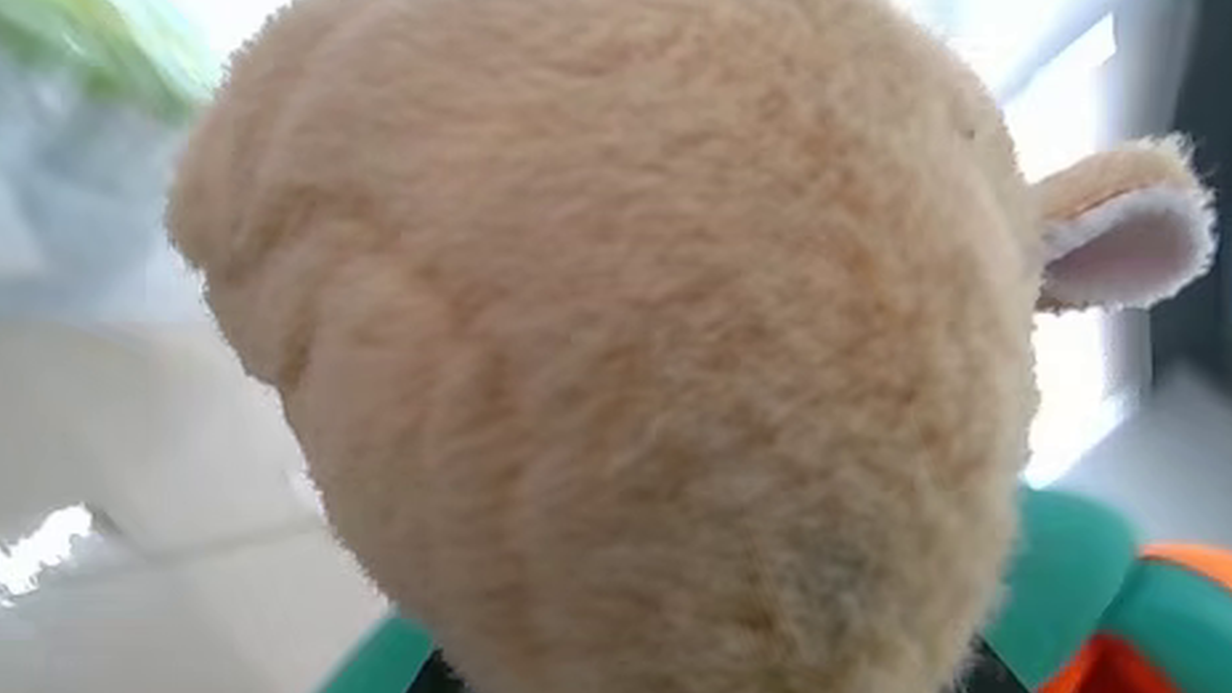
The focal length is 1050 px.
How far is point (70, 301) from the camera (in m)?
0.489
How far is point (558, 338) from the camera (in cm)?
5.7
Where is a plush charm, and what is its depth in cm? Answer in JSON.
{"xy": [625, 370], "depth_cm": 5.6}
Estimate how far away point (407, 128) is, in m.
0.064
